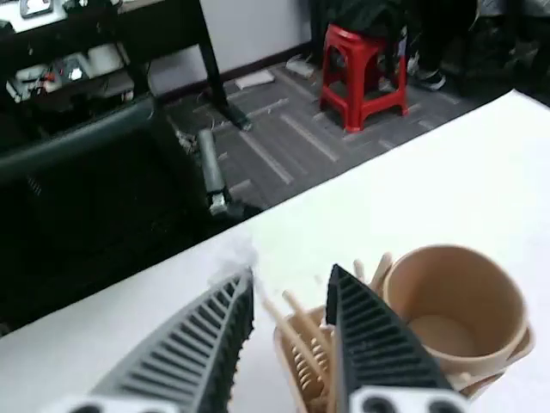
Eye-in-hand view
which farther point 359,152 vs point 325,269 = point 359,152
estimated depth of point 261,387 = 14.0 inches
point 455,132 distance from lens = 20.9 inches
